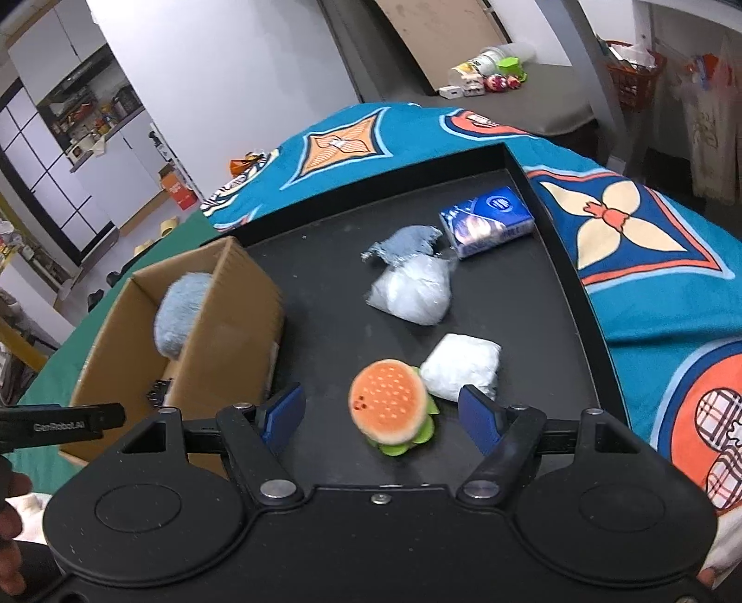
Looking through the camera, which side of the white wrapped pack at (x=464, y=366) does the fluffy blue plush at (x=179, y=309) sit on, left or right?

Left.

Because of the black tray at (x=534, y=302), which side of the frame is the safe lane, left or right?

Left.

